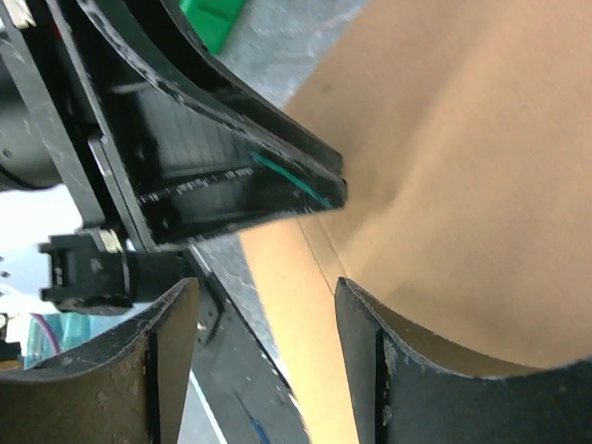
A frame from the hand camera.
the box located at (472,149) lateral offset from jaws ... right: 8.2 cm
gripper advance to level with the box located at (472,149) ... 4.2 cm
